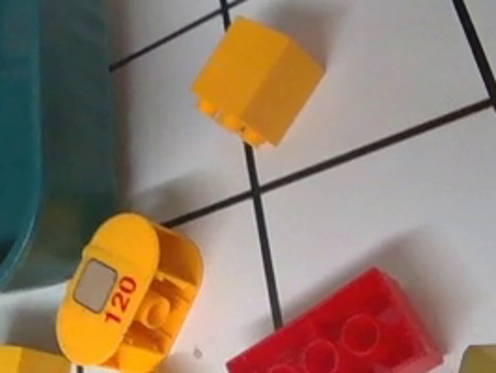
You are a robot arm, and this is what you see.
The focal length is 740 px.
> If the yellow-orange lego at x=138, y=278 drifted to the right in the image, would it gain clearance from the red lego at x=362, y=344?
no
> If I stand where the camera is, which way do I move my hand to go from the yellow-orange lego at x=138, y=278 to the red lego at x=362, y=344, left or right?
right
